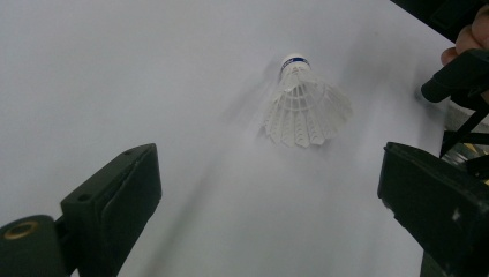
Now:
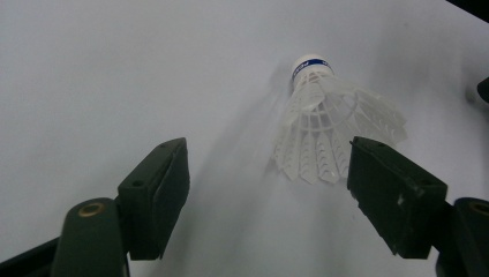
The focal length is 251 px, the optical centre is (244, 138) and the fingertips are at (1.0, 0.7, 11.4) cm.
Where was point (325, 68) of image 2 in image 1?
[305, 64]
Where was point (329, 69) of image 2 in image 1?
[307, 65]
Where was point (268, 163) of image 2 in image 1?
[259, 130]
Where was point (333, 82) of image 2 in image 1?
[308, 74]
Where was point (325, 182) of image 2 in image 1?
[300, 146]
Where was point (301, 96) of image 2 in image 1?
[285, 83]
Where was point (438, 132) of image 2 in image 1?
[388, 119]
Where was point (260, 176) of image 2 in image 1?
[253, 138]
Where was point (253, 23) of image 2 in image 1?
[253, 24]
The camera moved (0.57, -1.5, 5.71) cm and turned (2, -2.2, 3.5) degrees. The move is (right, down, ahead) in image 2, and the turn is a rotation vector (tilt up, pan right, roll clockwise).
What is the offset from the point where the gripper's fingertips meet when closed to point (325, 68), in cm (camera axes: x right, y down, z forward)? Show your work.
Same point in image 1: (305, 64)
Lens distortion: small
With the camera's turn undone = (305, 64) rotated by (-2, 2.2, -3.5) degrees = (310, 69)
Shift in x = 310 − 325 = -15 px
Pixels from centre = 310 − 244 = 66 px
Depth = (focal length × move right − pixels from centre × move ahead) ÷ shift = (251 × 0.57 − 66 × 5.71) ÷ (-15) = (143.07 − 376.86) ÷ (-15) = -233.79 ÷ (-15) = 15.6 cm
Right of the camera = (x − centre x) × depth ÷ focal length = (325 − 244) × 15.6 ÷ 251 = 5.0 cm
Down from the camera = (y − centre y) × depth ÷ focal length = (68 − 138) × 15.6 ÷ 251 = -4.4 cm
Offset = (right, down, depth) − fingertips = (5.0, -4.4, 15.6) − (1.0, 0.7, 11.4) = (4.0, -5.1, 4.2) cm
Between the fingers? no
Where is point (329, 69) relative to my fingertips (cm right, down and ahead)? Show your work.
Same point in image 1: (307, 65)
Lens distortion: small
With the camera's turn undone = (307, 65) rotated by (-2, 2.2, -3.5) degrees = (312, 70)
Shift in x = 312 − 329 = -17 px
Pixels from centre = 312 − 244 = 68 px
Depth = (focal length × move right − pixels from centre × move ahead) ÷ shift = (251 × 0.57 − 68 × 5.71) ÷ (-17) = (143.07 − 388.28) ÷ (-17) = -245.21 ÷ (-17) = 14.4 cm
Right of the camera = (x − centre x) × depth ÷ focal length = (329 − 244) × 14.4 ÷ 251 = 4.9 cm
Down from the camera = (y − centre y) × depth ÷ focal length = (69 − 138) × 14.4 ÷ 251 = -4.0 cm
Offset = (right, down, depth) − fingertips = (4.9, -4.0, 14.4) − (1.0, 0.7, 11.4) = (3.9, -4.7, 3.0) cm
Between the fingers? no
